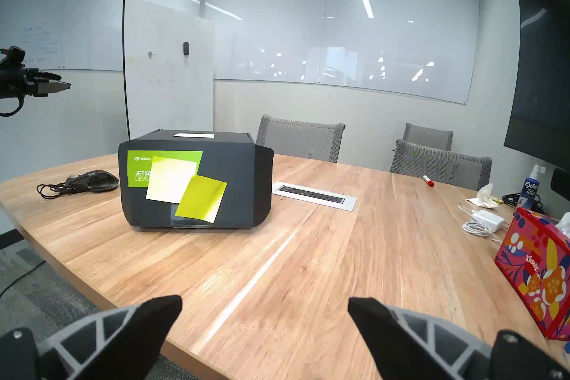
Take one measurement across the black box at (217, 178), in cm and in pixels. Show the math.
Real size ≈ 27.7 cm
Edges: (120, 178), (271, 179)
Size in pixels = √((271 - 120)² + (179 - 178)²) = 151 px
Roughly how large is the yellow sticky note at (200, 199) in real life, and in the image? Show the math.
Real size ≈ 7.6 cm
Edges: (194, 218), (208, 177)
Size in pixels = √((208 - 194)² + (218 - 177)²) = 43 px
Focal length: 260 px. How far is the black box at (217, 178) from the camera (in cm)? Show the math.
Distance = focal length × real size / size in pixels = 260 × 27.7 / 151 = 47.7 cm
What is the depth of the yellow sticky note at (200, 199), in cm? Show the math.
Distance = focal length × real size / size in pixels = 260 × 7.6 / 43 = 46.0 cm
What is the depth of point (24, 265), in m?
1.542
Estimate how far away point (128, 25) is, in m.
1.820
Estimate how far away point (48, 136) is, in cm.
179.0
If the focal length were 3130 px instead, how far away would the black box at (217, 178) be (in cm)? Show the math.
Distance = focal length × real size / size in pixels = 3130 × 27.7 / 151 = 574.2 cm
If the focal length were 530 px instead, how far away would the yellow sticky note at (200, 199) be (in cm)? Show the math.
Distance = focal length × real size / size in pixels = 530 × 7.6 / 43 = 93.7 cm
